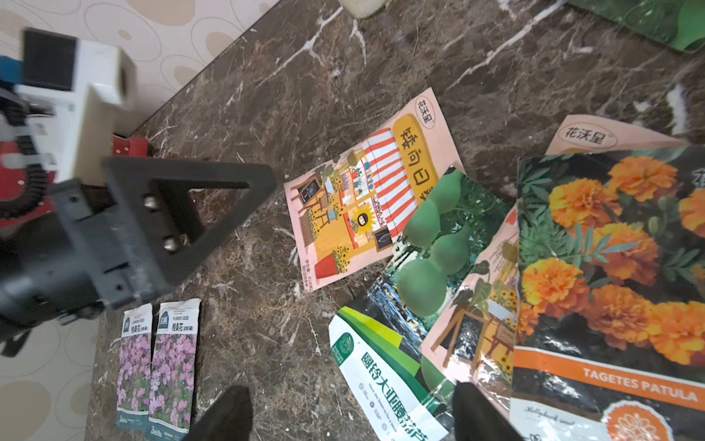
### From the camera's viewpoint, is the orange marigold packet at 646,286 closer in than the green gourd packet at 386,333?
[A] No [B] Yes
[B] Yes

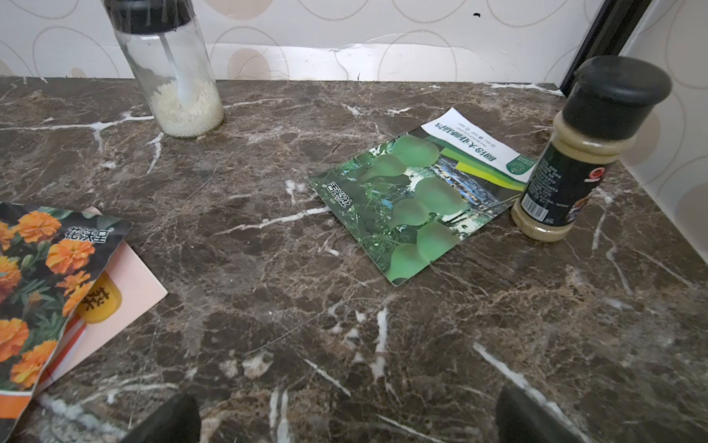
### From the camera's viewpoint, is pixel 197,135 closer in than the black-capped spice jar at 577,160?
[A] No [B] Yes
[A] No

